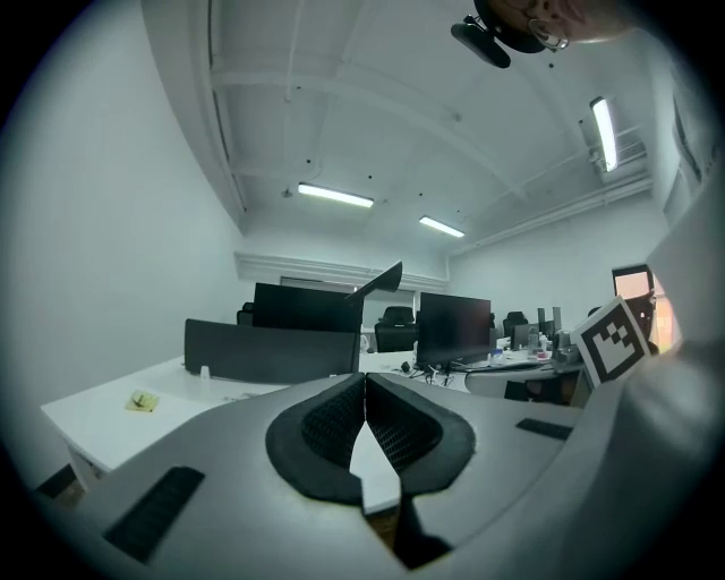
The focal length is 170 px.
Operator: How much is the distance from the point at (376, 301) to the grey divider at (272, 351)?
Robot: 3.70 meters
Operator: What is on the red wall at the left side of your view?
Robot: The wall on the left is white, not red, and it looks bare.
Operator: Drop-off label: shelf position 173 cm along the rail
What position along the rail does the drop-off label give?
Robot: 173 cm
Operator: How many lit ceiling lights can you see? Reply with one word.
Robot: Three
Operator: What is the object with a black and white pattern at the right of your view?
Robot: It is a white panel with a square black-and-white marker on it.
